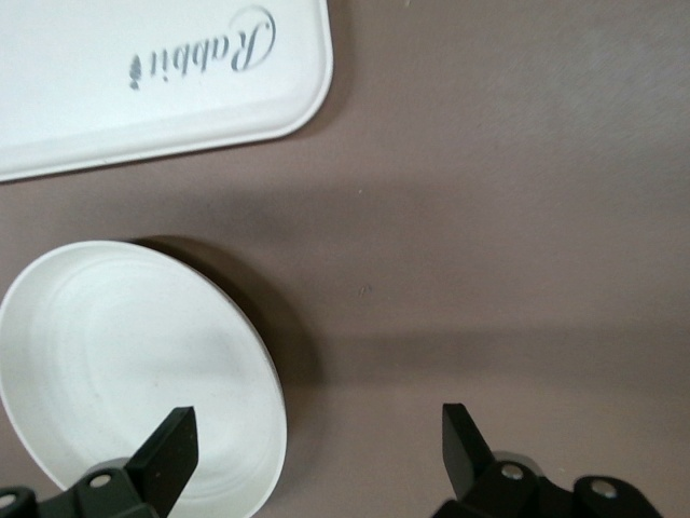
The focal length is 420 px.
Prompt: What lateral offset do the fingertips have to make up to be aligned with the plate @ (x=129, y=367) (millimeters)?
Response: 132 mm to the left

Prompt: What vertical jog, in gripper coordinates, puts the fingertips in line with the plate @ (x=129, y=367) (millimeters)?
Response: 23 mm down

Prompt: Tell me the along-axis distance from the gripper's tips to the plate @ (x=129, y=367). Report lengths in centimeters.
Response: around 10.9 cm

